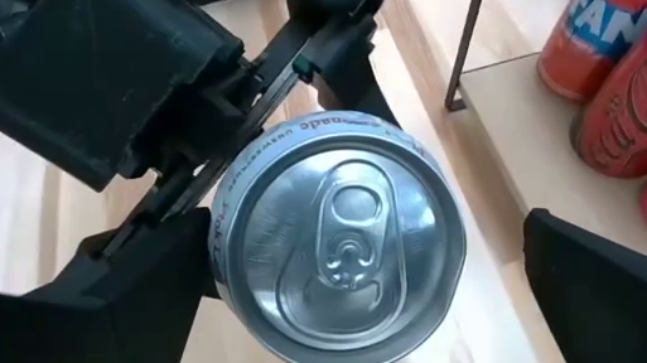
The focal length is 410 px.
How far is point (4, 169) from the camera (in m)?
0.402
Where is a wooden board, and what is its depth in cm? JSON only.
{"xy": [525, 116], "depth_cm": 32.5}
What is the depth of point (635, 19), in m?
0.245
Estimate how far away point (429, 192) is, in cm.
8.6
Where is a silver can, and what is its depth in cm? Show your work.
Location: (337, 233)
Edge pixels: (254, 140), (422, 341)
Apparent span = sqrt((422 - 254)^2 + (341 - 140)^2) = 262 px
Actual span: about 5.7 cm
Depth = focal length * actual span / apparent span = 410 * 5.7 / 262 = 8.9 cm
